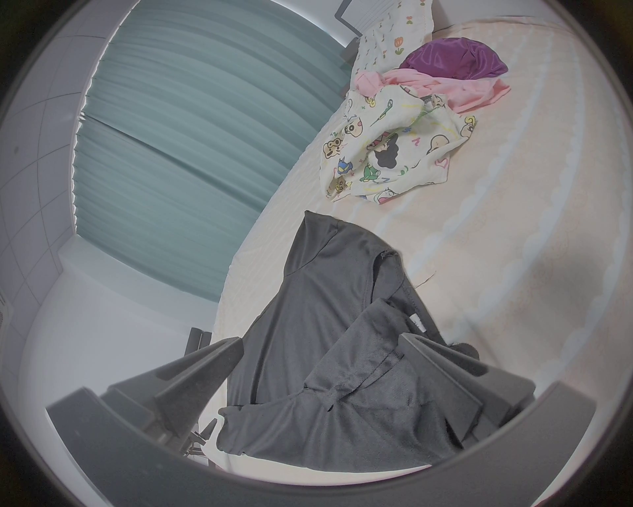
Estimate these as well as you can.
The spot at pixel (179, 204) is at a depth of 1.39 m.
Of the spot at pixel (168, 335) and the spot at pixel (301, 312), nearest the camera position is the spot at pixel (301, 312).
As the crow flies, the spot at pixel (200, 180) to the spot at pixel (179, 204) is 0.38 m.
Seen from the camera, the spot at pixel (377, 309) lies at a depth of 0.17 m.
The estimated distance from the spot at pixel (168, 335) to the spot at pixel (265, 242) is 2.21 m.
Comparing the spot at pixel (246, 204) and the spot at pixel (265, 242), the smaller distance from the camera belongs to the spot at pixel (265, 242).
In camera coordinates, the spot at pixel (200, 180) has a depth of 1.30 m.
